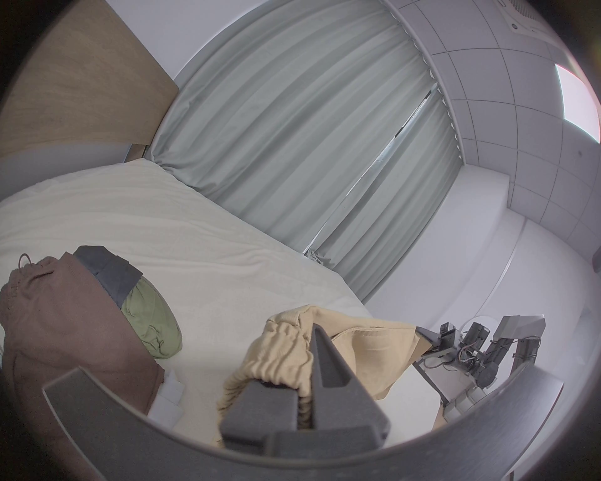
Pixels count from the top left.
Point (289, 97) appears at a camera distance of eight hundred forty-four millimetres.
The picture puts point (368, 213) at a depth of one thousand four hundred sixty-two millimetres.
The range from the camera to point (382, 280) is two thousand one hundred fifteen millimetres.
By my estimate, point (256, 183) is one thousand sixty-eight millimetres from the camera.
